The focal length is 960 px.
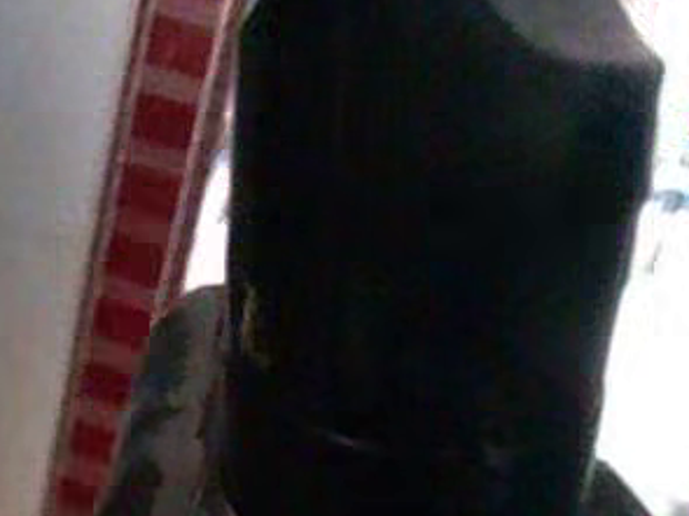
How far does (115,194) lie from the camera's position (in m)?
0.69

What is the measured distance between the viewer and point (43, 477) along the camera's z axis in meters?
0.74

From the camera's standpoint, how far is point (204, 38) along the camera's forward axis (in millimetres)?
653

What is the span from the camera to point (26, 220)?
713mm

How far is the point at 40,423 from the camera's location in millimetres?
738

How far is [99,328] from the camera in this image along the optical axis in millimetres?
709

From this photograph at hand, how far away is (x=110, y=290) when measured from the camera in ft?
2.30
